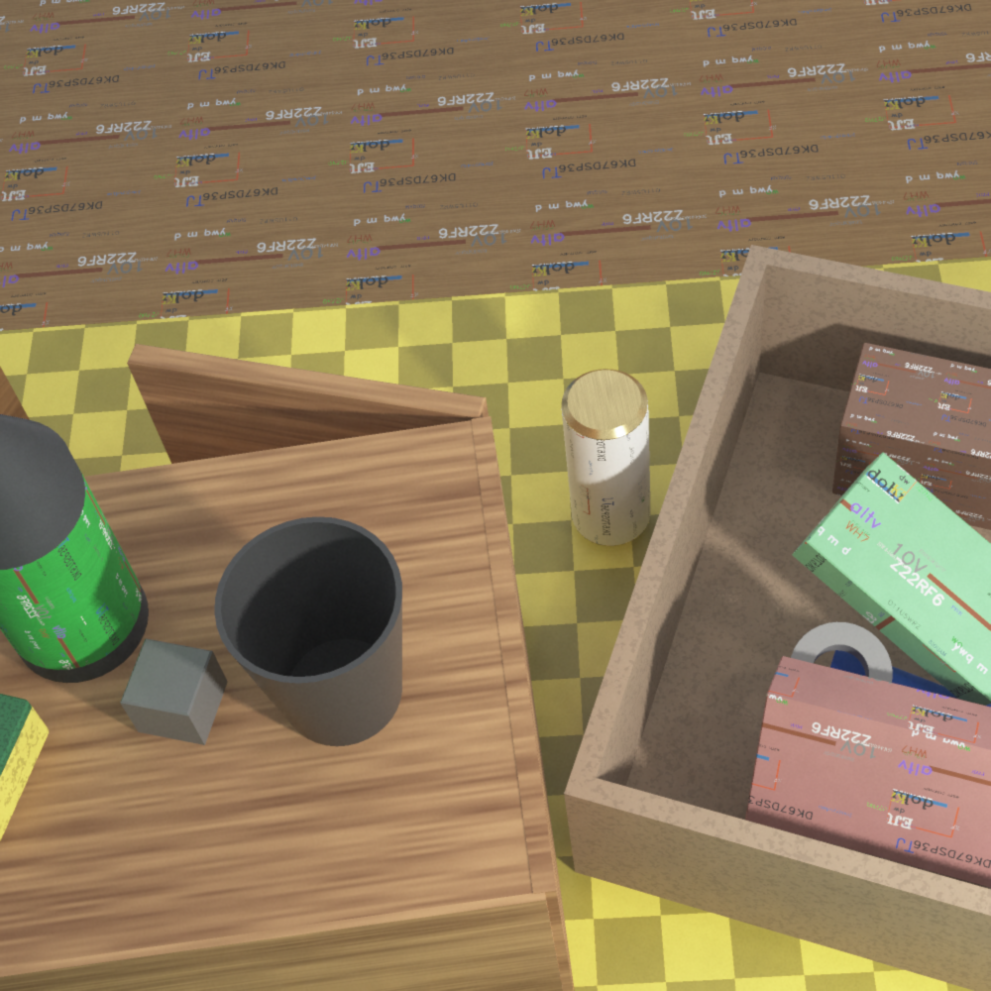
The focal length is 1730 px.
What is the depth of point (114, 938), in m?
0.795
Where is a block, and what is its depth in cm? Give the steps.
Pixel: (174, 691)
Endpoints: (130, 675), (218, 707)
Size in pixels = √((218 − 130)² + (707 − 675)²) = 94 px
Physical size ≈ 4.6 cm
Depth = focal length × physical size / size in pixels = 1730 × 4.6 / 94 = 84.7 cm
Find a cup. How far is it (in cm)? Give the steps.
Pixel: (318, 625)
Endpoints: (308, 517), (308, 738)
Size in pixels = 738 − 517 = 221 px
Physical size ≈ 10.9 cm
Depth = focal length × physical size / size in pixels = 1730 × 10.9 / 221 = 85.3 cm
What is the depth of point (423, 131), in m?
2.311
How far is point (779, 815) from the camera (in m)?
0.966
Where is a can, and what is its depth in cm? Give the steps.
Pixel: (607, 456)
Endpoints: (567, 459), (648, 455)
Size in pixels = √((648 − 567)² + (459 − 455)²) = 81 px
Physical size ≈ 5.1 cm
Depth = focal length × physical size / size in pixels = 1730 × 5.1 / 81 = 108.9 cm
